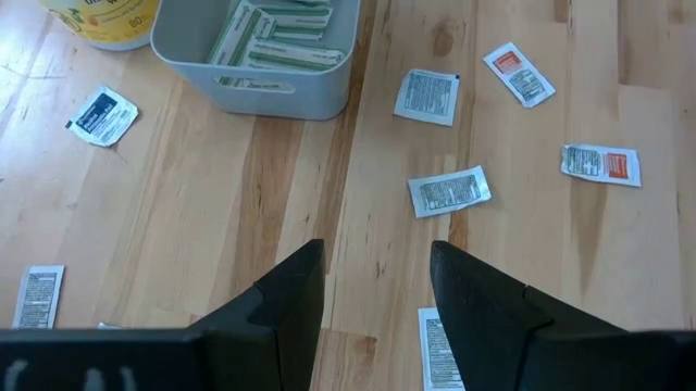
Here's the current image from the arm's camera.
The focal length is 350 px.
Give me the side offset to the small white packet near column 508, row 63, measured from the fingertips.
A. 130 millimeters to the right
B. 130 millimeters to the left
A.
How should the TCP move vertically in its camera image, up or down, to point straight at the small white packet near column 508, row 63?
A. down
B. up
B.
Suppose you drive the end effector forward by 98 millimeters. Would you still come up short of the small white packet near column 508, row 63?
A. No
B. Yes
B.
